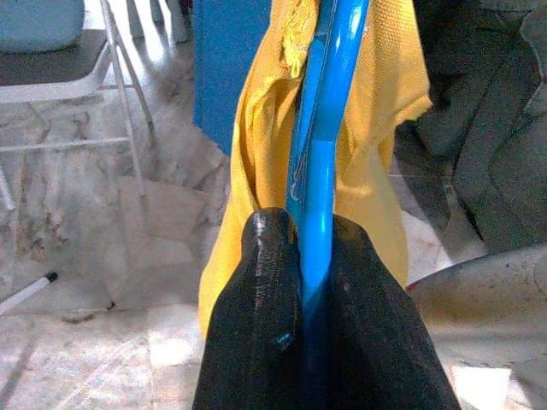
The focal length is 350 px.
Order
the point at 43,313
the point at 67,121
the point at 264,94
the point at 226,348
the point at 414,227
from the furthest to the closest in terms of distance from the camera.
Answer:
the point at 67,121, the point at 414,227, the point at 43,313, the point at 264,94, the point at 226,348

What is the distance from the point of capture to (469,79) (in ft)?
3.309

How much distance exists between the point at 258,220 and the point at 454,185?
49.22 inches

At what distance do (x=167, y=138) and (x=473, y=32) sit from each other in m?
1.027

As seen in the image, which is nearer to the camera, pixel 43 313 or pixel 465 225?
pixel 43 313

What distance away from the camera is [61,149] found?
123.9 cm

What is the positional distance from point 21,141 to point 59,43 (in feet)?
1.734

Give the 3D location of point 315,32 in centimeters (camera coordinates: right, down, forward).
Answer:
(1.3, -5.5, 11.3)

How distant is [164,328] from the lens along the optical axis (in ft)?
2.766

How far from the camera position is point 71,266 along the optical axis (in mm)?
937

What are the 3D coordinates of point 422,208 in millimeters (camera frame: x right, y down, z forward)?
(464, 17, 1108)

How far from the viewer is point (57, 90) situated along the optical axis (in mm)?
832

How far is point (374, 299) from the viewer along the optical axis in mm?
62

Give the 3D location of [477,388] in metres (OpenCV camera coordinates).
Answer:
(0.473, 0.437, 0.819)

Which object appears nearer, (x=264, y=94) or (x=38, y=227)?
(x=264, y=94)

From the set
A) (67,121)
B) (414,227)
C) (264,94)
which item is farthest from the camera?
(67,121)

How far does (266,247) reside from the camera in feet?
0.231

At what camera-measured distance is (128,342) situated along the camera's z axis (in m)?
0.818

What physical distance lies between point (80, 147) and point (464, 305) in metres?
1.320

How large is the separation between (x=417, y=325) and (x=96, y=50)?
1083 millimetres

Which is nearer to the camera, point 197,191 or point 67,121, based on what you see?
point 197,191

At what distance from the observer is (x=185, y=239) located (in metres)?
1.002

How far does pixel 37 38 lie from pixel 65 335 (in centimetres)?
75.2
